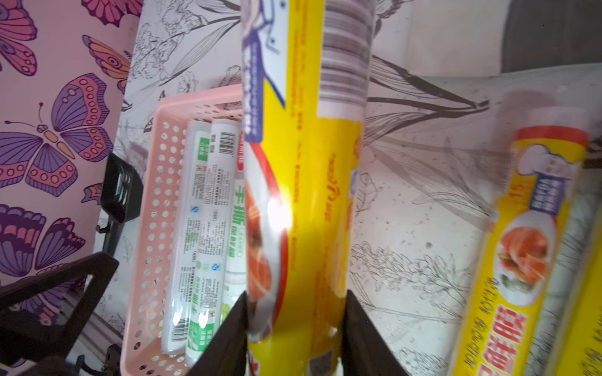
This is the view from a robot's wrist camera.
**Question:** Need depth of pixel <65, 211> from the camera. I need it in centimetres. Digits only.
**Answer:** 47.4

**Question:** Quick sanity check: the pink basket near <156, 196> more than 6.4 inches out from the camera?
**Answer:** yes

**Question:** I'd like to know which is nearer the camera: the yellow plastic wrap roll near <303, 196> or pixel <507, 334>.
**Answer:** yellow plastic wrap roll near <303, 196>

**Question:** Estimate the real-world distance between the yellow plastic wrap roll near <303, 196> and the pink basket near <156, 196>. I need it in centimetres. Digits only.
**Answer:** 30.3

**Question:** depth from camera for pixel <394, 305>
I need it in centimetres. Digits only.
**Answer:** 22.3

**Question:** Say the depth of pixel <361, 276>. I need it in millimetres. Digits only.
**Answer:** 240

